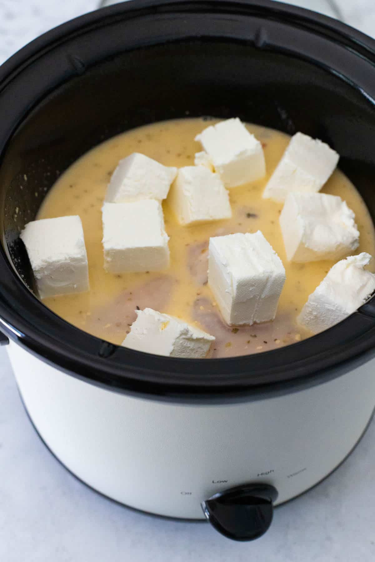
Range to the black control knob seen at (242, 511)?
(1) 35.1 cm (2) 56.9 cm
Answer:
2
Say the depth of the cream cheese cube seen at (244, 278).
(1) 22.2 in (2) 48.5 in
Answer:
1
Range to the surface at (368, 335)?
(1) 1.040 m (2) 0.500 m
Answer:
2
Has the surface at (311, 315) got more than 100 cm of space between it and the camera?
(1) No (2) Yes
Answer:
1
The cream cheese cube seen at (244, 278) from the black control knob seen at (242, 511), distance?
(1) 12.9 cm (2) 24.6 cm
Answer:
1
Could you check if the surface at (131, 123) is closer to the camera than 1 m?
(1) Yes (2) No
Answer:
1
